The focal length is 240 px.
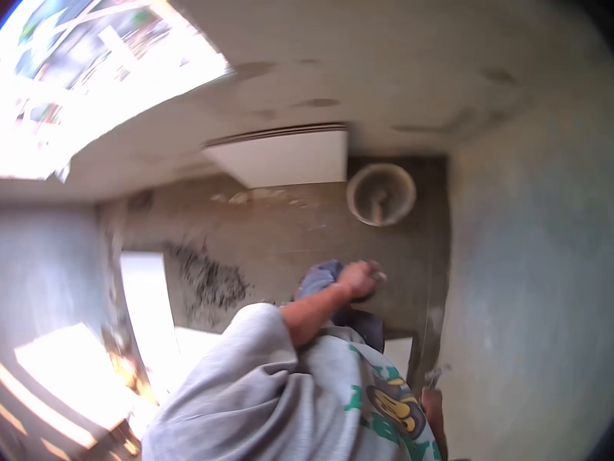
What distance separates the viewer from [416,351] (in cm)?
115.4

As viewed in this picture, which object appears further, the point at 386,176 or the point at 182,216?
the point at 182,216

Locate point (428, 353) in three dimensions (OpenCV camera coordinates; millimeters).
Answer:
(736, 729, 1142)

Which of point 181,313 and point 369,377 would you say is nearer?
point 369,377

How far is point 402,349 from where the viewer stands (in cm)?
116.7

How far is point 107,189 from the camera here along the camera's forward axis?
116.8 centimetres

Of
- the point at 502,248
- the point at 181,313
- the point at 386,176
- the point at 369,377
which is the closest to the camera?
the point at 369,377

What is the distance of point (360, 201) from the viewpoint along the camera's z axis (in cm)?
101.7

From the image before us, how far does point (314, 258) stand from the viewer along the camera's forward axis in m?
1.30

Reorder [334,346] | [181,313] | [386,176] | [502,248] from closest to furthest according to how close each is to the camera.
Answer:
[334,346] → [502,248] → [386,176] → [181,313]

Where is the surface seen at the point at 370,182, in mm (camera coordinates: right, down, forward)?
(275, -210, 988)

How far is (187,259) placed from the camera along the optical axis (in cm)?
133.8

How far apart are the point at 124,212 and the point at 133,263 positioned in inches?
15.86

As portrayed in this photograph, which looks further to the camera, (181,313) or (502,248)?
(181,313)

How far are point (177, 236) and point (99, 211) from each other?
870 mm

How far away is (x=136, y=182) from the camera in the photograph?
115.5cm

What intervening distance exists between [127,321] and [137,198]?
3.597 ft

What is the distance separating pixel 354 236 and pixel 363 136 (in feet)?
1.85

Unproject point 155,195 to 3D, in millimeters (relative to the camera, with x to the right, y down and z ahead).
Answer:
(-1029, -248, 1365)

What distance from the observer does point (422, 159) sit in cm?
99.8

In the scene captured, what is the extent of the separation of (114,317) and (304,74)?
7.654ft

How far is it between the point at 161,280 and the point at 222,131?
3.856 feet

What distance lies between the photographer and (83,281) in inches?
54.50
